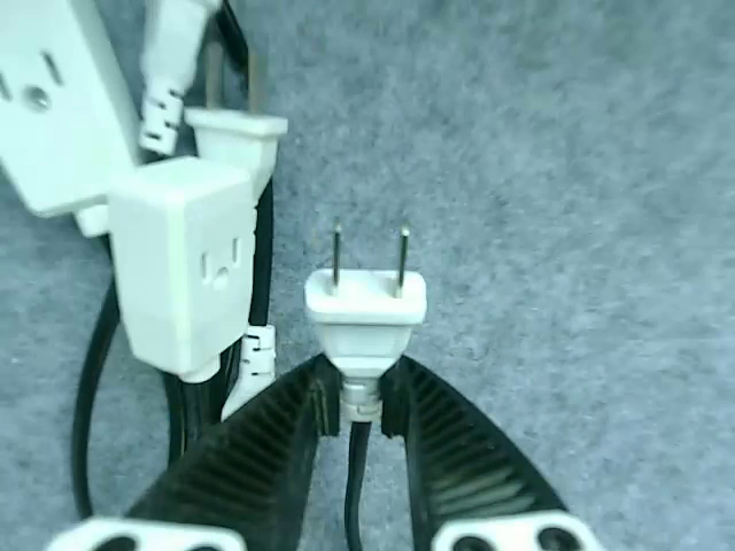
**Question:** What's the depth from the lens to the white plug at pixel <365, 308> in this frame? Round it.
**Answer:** Roughly 0.11 m

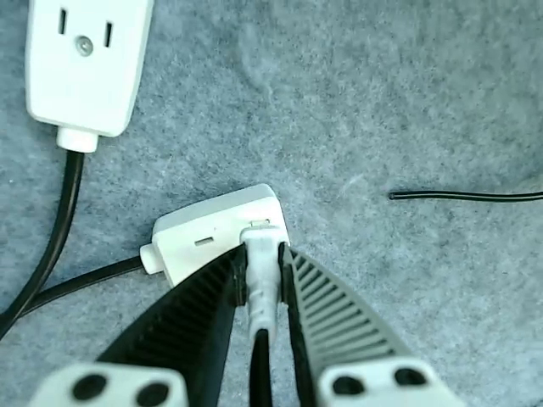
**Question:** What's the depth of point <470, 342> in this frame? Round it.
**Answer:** Roughly 0.22 m

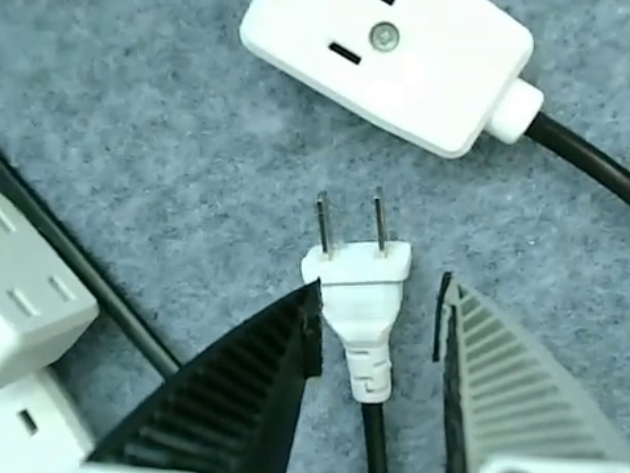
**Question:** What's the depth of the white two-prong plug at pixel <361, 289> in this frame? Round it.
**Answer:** Roughly 0.13 m

